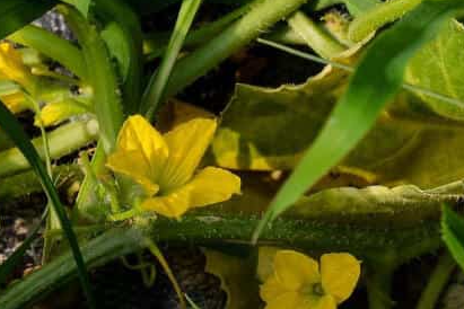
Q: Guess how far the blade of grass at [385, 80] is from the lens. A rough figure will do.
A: 525 mm
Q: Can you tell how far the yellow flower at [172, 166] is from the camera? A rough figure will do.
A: 602 mm
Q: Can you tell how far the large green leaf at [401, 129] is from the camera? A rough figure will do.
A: 629 mm
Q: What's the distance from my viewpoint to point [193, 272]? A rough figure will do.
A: 652 mm
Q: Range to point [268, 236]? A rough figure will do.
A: 610 mm
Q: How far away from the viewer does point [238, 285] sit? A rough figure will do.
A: 632 mm
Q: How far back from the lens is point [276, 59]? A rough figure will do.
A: 677 mm
